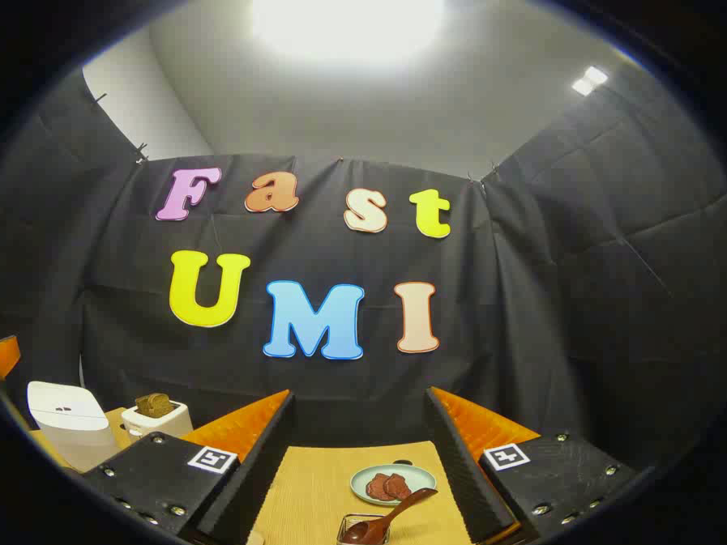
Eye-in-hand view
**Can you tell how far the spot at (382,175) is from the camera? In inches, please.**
The spot at (382,175) is at a depth of 48.9 inches.

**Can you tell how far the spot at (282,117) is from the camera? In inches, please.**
The spot at (282,117) is at a depth of 89.9 inches.

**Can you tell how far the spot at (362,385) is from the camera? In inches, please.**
The spot at (362,385) is at a depth of 33.7 inches.

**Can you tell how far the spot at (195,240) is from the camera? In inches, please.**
The spot at (195,240) is at a depth of 35.8 inches.

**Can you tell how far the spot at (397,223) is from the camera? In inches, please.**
The spot at (397,223) is at a depth of 45.0 inches.

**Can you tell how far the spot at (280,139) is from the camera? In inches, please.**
The spot at (280,139) is at a depth of 103.6 inches.

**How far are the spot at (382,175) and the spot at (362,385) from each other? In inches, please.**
The actual distance between the spot at (382,175) and the spot at (362,385) is close to 43.1 inches.

